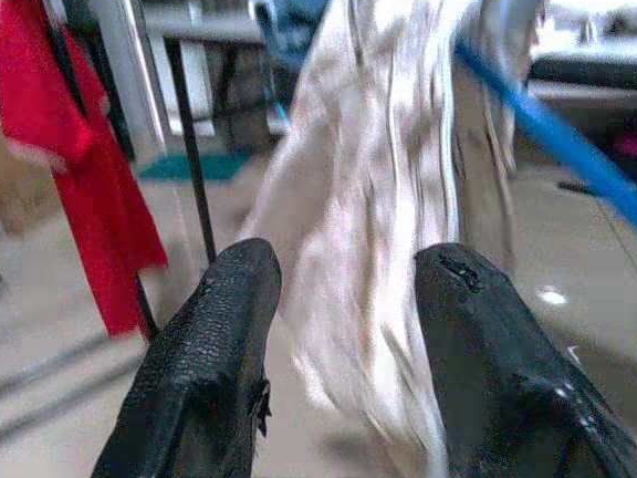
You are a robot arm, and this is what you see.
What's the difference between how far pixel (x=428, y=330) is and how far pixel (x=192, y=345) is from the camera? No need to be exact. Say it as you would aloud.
Twenty-eight millimetres.
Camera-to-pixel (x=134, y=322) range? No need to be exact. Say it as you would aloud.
Eight hundred eighty-nine millimetres.
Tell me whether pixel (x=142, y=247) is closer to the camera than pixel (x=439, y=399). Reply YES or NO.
NO.
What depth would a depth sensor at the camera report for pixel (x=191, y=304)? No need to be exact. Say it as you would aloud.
Seventy-one millimetres.
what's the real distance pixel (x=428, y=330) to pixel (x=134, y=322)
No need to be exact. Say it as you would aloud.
Nine hundred four millimetres.
